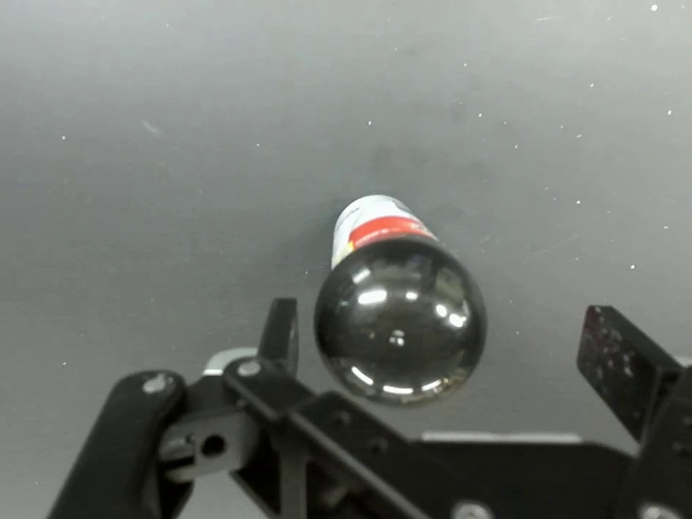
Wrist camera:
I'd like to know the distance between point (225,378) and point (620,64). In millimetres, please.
304 mm
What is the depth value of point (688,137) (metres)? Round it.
0.32 m
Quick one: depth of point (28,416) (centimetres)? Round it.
36 cm
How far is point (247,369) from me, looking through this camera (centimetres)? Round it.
11 cm
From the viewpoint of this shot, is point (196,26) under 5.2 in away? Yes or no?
no
